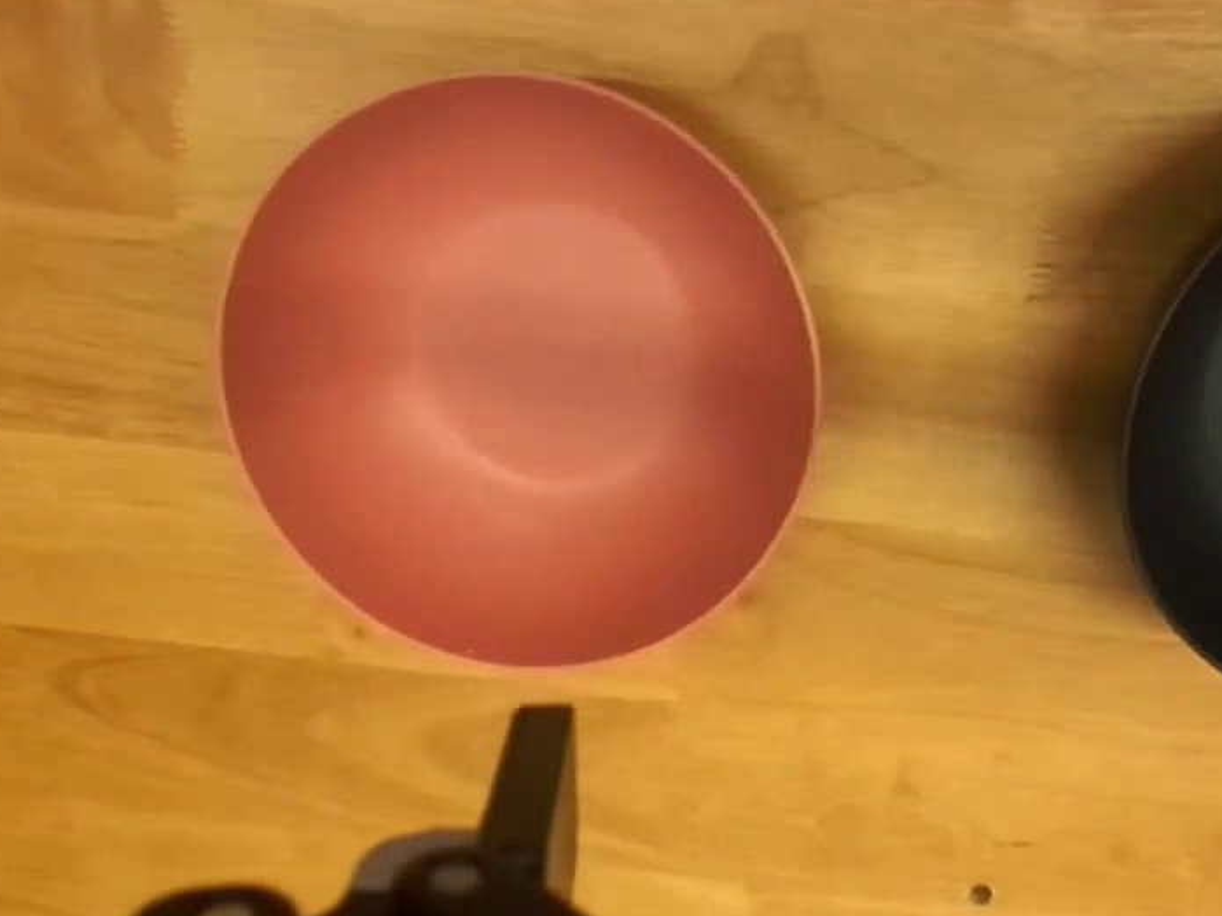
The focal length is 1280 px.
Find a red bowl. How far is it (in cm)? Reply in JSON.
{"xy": [521, 359], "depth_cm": 42.7}
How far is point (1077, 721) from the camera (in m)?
0.470
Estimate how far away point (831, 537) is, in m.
0.448
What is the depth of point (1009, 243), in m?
0.401
